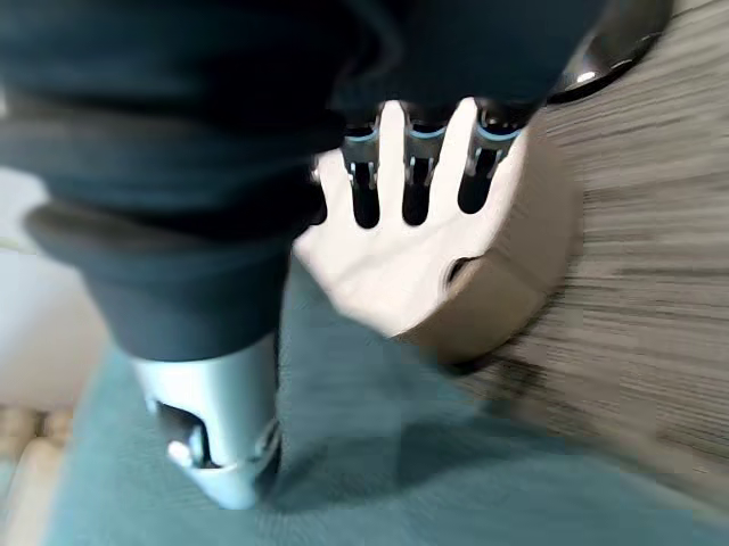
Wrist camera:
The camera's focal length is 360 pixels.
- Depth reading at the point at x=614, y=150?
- 59.2 cm from the camera.
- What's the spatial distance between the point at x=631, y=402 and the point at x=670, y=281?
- Roughly 17.5 cm.
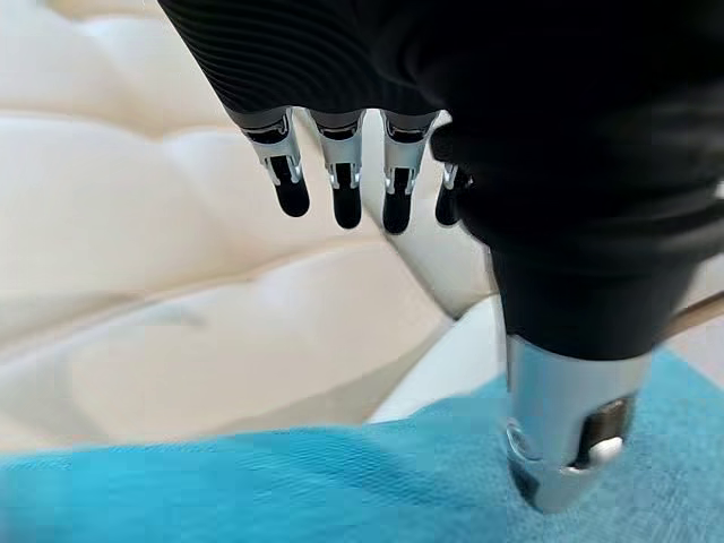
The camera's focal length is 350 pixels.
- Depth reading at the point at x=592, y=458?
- 7.7 cm from the camera.
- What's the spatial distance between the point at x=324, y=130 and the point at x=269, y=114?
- Roughly 3.9 cm.
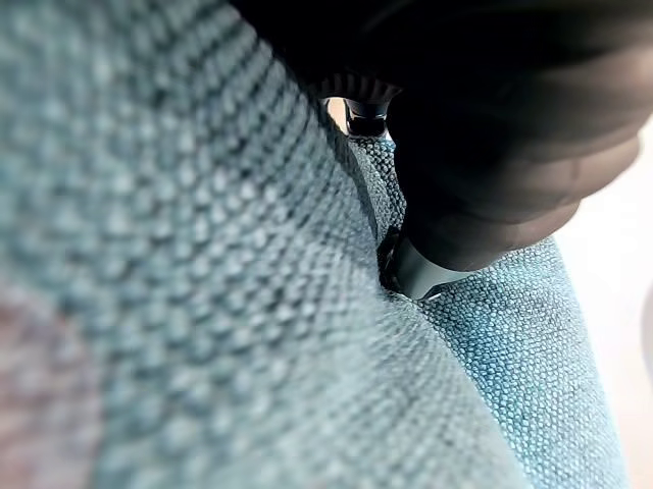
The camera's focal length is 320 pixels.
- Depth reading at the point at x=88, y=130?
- 4.3 cm from the camera.
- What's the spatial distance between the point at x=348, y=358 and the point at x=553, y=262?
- Roughly 9.1 cm.
